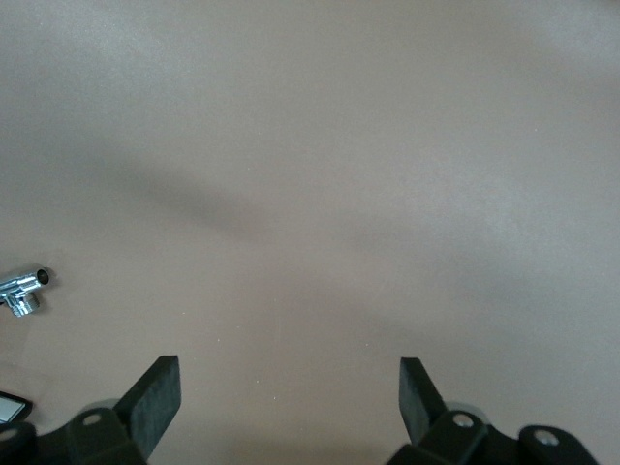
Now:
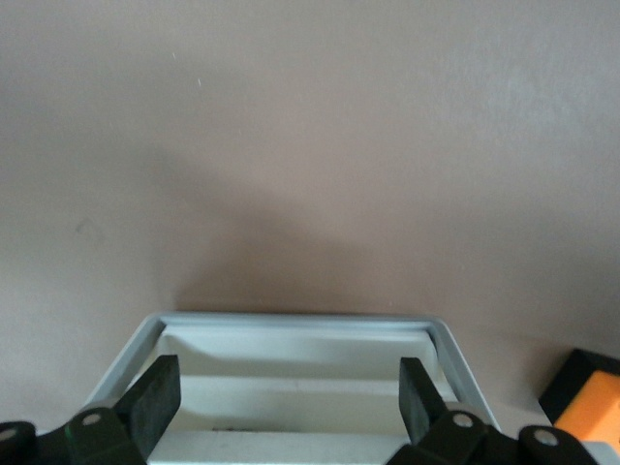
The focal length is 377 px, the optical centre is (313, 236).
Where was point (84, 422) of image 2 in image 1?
on the gripper
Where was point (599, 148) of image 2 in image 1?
hidden
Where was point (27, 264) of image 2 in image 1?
out of view
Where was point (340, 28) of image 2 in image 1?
[382, 371]
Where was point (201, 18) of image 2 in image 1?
[282, 363]
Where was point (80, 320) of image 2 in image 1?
out of view
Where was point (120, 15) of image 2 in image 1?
[221, 359]
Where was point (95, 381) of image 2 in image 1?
out of view
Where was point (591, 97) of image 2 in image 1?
[549, 411]
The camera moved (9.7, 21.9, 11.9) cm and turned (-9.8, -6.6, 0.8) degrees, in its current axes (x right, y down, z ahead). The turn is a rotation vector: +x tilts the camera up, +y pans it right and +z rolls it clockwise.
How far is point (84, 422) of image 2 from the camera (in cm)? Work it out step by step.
In image 1: it moves with the camera, so can't triangulate
Estimated depth ≈ 10.3 cm
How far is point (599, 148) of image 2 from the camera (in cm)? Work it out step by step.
In image 1: hidden, so can't triangulate
Estimated depth ≈ 29.0 cm
